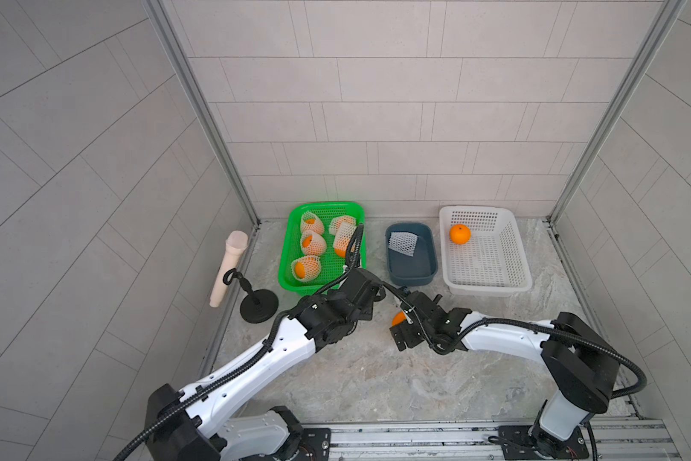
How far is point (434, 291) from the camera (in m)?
1.026
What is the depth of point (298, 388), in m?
0.827
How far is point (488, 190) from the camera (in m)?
1.175
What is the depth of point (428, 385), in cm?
83.7
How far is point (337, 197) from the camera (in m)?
1.191
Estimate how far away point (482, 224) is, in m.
1.161
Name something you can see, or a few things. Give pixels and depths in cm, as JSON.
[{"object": "white foam net", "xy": [404, 242], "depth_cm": 108.8}, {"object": "orange front right", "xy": [460, 234], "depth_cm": 112.2}, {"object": "beige microphone", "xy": [236, 241], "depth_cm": 76.3}]
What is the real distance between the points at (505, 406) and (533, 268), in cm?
47.6
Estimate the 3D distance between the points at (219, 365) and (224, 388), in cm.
52.7
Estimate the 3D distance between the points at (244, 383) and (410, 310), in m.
0.350
